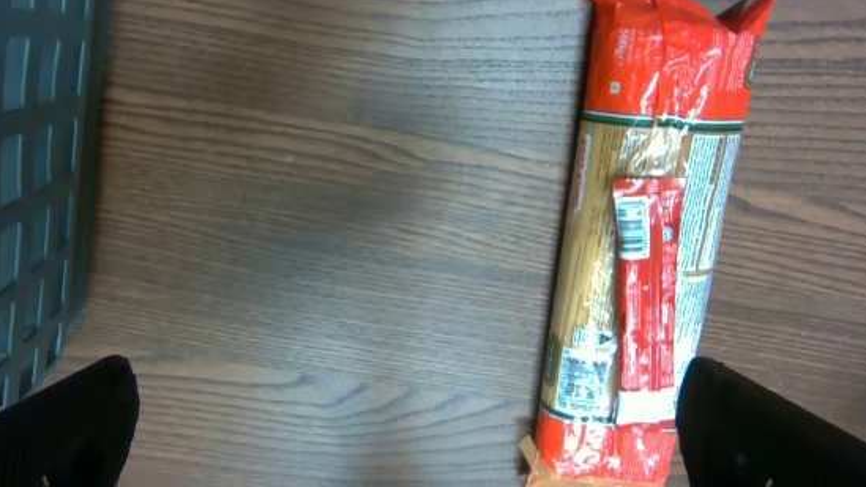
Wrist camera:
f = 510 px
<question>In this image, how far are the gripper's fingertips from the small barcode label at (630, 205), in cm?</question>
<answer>20.2</answer>
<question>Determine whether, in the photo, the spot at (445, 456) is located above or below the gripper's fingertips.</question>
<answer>below</answer>
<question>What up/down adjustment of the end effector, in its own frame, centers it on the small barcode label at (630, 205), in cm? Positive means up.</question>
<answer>-4.1</answer>
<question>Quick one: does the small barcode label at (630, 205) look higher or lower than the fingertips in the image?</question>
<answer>higher</answer>
